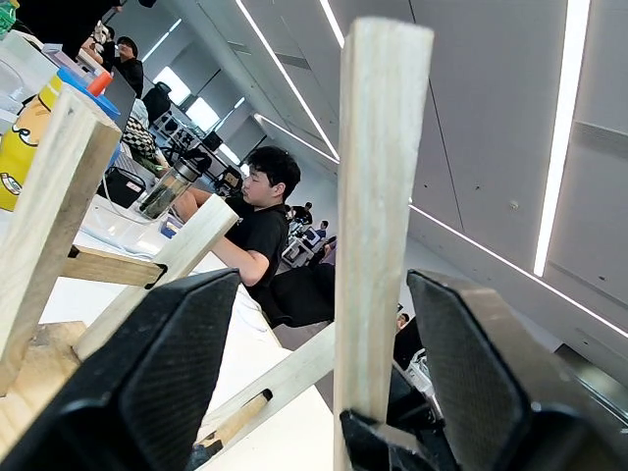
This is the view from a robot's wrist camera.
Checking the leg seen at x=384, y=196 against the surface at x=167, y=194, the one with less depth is the leg seen at x=384, y=196.
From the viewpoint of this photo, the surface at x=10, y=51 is 954 mm away.
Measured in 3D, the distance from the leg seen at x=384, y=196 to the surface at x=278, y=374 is 239 mm.
